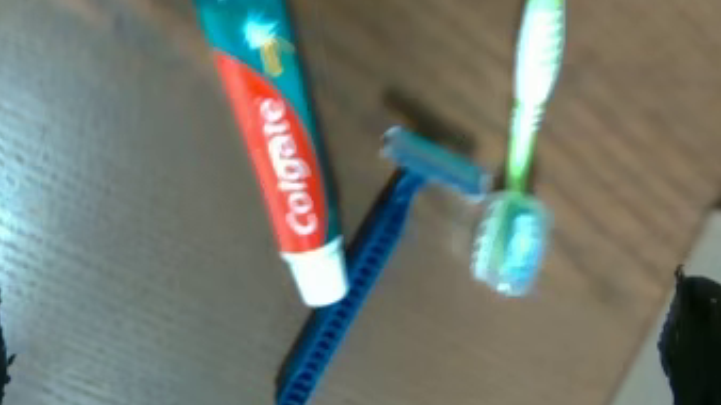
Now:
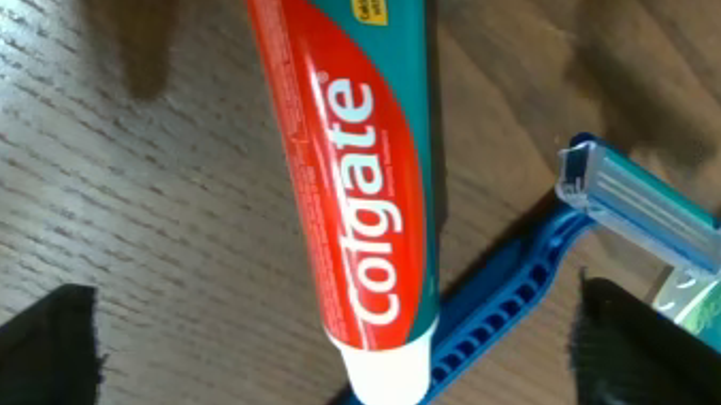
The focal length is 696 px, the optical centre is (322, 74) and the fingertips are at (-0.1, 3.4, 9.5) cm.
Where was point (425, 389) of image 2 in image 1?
[346, 292]
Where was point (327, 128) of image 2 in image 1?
[263, 125]
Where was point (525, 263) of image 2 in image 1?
[386, 212]
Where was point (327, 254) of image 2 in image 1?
[274, 195]
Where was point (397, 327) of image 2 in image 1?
[317, 235]
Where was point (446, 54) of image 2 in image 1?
[321, 98]
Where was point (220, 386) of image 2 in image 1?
[228, 328]
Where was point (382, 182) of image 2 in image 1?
[294, 149]
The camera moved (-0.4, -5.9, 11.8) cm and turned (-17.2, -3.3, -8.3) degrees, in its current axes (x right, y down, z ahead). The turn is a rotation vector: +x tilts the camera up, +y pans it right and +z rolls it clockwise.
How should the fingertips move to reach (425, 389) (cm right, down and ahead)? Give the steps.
Same point in image 1: (346, 292)
Lens distortion: small
Corrected for the turn = (346, 292) rotated by (17.2, 3.3, 8.3) degrees = (369, 81)
Disparity in y = 81 - 389 = -308 px
Pixels from centre = 81 - 74 = 7 px
Depth = (focal length * move down - pixels from centre * move ahead) / disparity = (696 * (-5.9) - 7 * 11.8) / (-308) = (-4106.4 - 82.6) / (-308) = -4189 / (-308) = 13.6 cm
Right of the camera = (x - centre x) * depth / focal length = (425 - 322) * 13.6 / 696 = 2.0 cm
Down from the camera = (y - centre y) * depth / focal length = (389 - 74) * 13.6 / 696 = 6.2 cm
Offset = (right, down, depth) - fingertips = (2.0, 6.2, 13.6) - (-0.1, 3.4, 9.5) = (2.1, 2.8, 4.1) cm
Is that point where the fingertips would close? no
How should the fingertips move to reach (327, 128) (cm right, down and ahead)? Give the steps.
Same point in image 1: (263, 125)
Lens distortion: small
Corrected for the turn = (263, 125) rotated by (17.2, 3.3, 8.3) degrees = (311, -92)
Disparity in y = -92 - 128 = -220 px
Pixels from centre = -92 - 74 = -166 px
Depth = (focal length * move down - pixels from centre * move ahead) / disparity = (696 * (-5.9) - (-166) * 11.8) / (-220) = (-4106.4 - (-1958.8)) / (-220) = -2147.6 / (-220) = 9.8 cm
Right of the camera = (x - centre x) * depth / focal length = (327 - 322) * 9.8 / 696 = 0.1 cm
Down from the camera = (y - centre y) * depth / focal length = (128 - 74) * 9.8 / 696 = 0.8 cm
Offset = (right, down, depth) - fingertips = (0.1, 0.8, 9.8) - (-0.1, 3.4, 9.5) = (0.2, -2.6, 0.3) cm
Is that point where the fingertips would close? no
